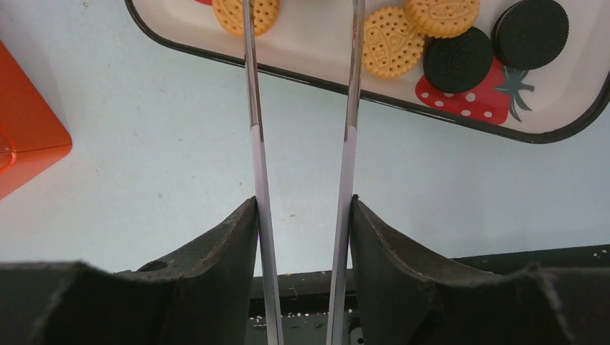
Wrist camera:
(1) Toward which side of the frame must the dark cookie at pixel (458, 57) be moved to get to the orange box at pixel (34, 136)? Say left or right.
Solution: Left.
(2) Which way, up or down in the image, would the orange box at pixel (34, 136) have to slide to end up at the dark cookie?
Solution: Up.
(3) Is the strawberry-print tray at pixel (534, 106) to the right of the orange box at pixel (34, 136) or to the left of it, in the image?
Solution: Right.
